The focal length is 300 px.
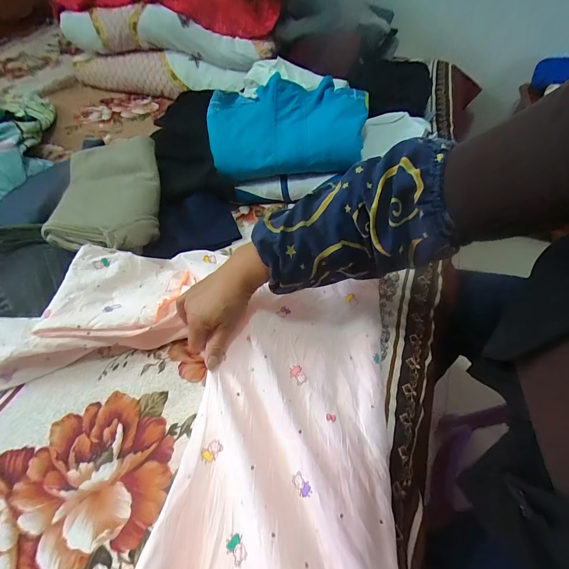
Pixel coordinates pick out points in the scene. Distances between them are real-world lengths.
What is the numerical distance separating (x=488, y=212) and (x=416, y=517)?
1.089 ft

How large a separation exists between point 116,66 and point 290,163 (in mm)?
762

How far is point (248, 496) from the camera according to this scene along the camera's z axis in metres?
0.298

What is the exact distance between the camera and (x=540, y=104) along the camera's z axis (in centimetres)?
22.0

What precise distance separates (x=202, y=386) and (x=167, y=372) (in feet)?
0.183

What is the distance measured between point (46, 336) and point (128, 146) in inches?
13.71

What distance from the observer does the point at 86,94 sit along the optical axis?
0.992m

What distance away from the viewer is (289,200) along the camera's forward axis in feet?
2.058

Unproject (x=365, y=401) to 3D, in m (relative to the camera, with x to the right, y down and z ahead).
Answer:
(0.098, 0.142, 0.360)

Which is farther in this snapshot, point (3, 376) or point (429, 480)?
point (429, 480)

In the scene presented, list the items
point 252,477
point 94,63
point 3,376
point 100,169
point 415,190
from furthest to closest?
point 94,63 > point 100,169 > point 3,376 > point 252,477 > point 415,190

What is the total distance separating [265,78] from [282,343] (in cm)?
74.1

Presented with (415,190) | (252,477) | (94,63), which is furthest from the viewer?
(94,63)

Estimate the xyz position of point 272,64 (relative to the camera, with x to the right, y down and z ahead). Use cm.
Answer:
(-3.1, -54.9, 74.0)

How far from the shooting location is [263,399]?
13.74 inches

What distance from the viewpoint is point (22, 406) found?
39.2 cm

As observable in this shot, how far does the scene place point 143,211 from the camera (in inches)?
20.90

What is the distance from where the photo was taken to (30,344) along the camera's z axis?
0.388m

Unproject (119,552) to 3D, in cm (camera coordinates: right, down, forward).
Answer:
(-16.8, 27.3, 30.2)

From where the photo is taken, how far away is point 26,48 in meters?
1.147

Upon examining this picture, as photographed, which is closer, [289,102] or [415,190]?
[415,190]

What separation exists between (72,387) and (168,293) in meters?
0.178

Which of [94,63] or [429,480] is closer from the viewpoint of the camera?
[429,480]
